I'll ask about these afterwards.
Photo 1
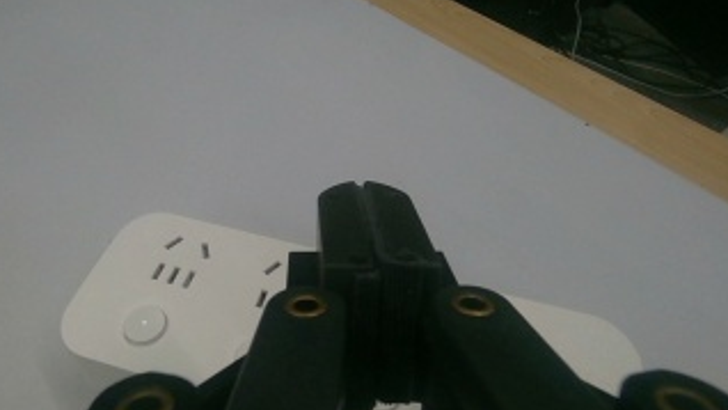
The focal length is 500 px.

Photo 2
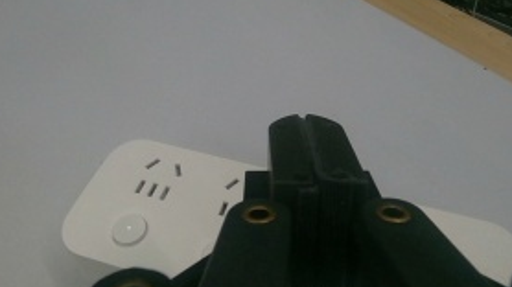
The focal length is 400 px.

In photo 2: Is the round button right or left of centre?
left
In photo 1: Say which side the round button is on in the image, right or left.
left
